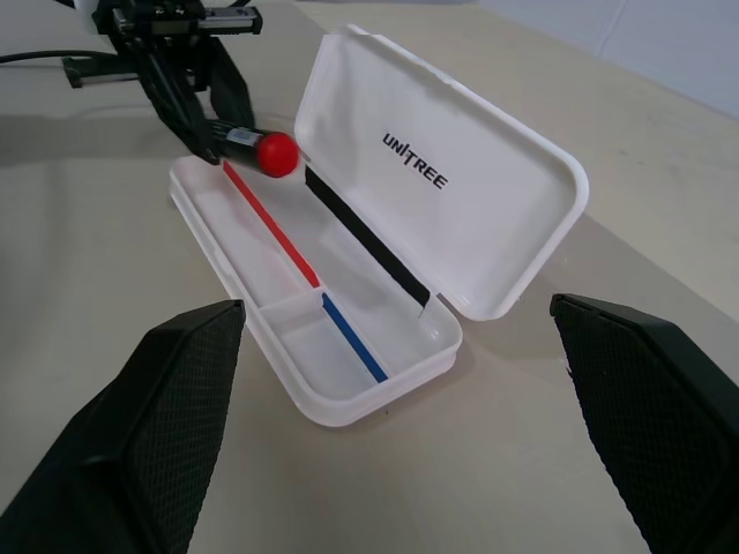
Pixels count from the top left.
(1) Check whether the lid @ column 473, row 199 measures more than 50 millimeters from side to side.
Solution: yes
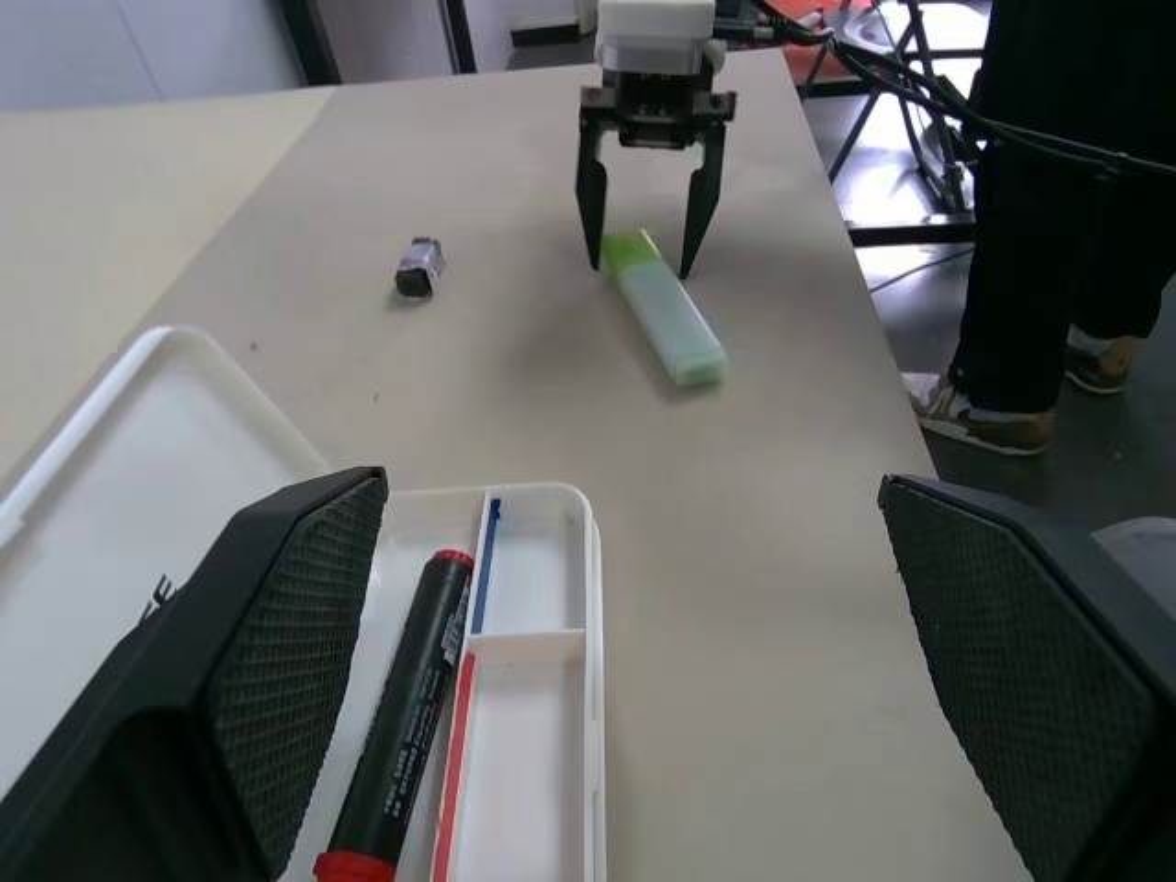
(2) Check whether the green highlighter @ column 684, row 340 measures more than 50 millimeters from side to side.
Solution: no
